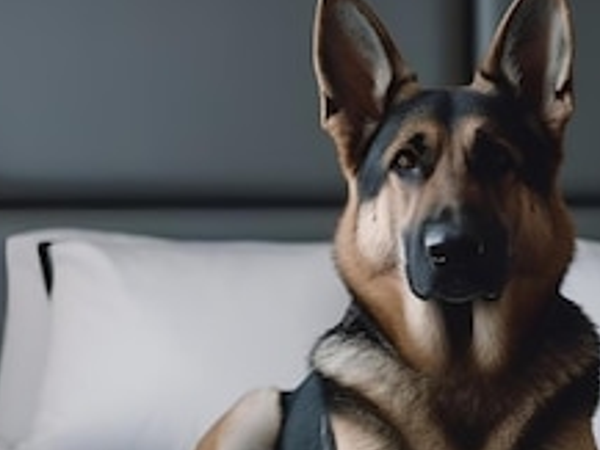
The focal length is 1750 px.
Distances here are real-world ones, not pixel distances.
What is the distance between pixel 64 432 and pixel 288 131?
30.1 inches

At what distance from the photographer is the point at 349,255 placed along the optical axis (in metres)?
2.08

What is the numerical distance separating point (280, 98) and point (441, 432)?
152 cm

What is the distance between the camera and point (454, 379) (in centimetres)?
196

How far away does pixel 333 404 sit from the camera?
6.54 feet

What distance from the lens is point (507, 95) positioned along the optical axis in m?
2.03

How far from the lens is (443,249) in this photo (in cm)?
185

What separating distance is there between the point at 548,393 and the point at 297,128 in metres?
1.47

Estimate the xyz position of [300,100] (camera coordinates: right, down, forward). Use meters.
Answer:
(0.00, -0.24, 3.34)

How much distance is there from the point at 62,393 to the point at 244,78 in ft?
2.46

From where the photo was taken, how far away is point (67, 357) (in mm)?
2987

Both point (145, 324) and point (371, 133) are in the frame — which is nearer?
point (371, 133)

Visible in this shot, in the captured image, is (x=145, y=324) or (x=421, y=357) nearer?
(x=421, y=357)

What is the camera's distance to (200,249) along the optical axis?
3088 mm

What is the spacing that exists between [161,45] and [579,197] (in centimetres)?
85

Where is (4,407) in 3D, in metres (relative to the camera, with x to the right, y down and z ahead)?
(-0.52, 0.32, 3.16)

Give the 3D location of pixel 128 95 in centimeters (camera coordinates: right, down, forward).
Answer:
(-33, -25, 339)

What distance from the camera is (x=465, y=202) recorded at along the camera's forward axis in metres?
1.88

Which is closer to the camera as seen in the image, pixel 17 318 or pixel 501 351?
pixel 501 351

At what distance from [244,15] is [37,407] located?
2.77ft

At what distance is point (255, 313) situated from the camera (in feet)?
9.61
